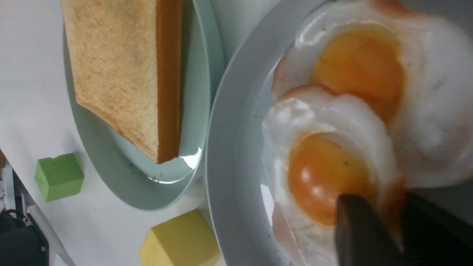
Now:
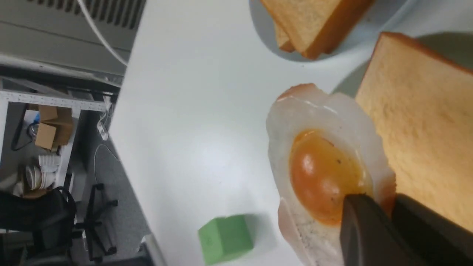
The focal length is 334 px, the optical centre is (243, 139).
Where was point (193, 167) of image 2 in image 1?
[37, 127]
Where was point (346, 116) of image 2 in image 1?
moved
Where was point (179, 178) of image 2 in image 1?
[33, 143]
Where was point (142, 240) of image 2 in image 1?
[27, 211]
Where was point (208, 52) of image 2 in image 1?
[19, 15]
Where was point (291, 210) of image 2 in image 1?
moved
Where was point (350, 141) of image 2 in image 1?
moved
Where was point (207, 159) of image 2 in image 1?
[42, 116]
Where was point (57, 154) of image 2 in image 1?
out of view
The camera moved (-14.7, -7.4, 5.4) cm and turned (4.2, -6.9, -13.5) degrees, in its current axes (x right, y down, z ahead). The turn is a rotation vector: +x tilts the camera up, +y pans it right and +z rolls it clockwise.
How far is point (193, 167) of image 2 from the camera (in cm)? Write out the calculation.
Same point in image 1: (37, 127)
Lens distortion: small
Without the rotation = (37, 127) rotated by (-4.2, 6.9, 13.5) degrees = (94, 111)
Parallax in x = 94 - 193 = -99 px
Pixels from centre = 94 - 243 = -149 px
Depth = (focal length * move right - pixels from centre * move ahead) / parallax = (334 * (-14.7) - (-149) * 5.4) / (-99) = (-4909.8 - (-804.6)) / (-99) = -4105.2 / (-99) = 41.5 cm
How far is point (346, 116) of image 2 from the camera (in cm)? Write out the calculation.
Same point in image 1: it moved, so can't triangulate
Depth ~ 12.0 cm
